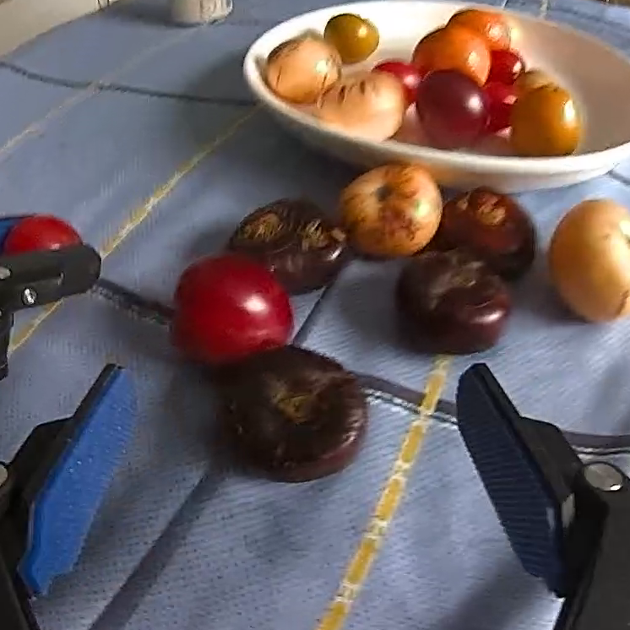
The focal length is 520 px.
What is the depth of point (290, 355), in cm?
15.4
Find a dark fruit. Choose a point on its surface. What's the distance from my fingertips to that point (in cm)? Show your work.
Where the fingertips would meet: at (299, 382), depth: about 12.9 cm
Dark fruit: at (295, 413), depth: about 14.1 cm
Ahead = object depth - fingertip depth = 14.1 - 12.9 = 1.2 cm
Right of the fingertips: about -0.1 cm
Down from the fingertips: about 1.3 cm
Straight-line distance = sqrt(ahead^2 + right^2 + down^2) = sqrt(1.2^2 + (-0.1)^2 + 1.3^2) = 1.8 cm
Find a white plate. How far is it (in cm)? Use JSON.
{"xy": [619, 100], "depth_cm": 27.2}
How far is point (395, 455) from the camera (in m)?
0.148
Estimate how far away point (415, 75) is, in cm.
27.7
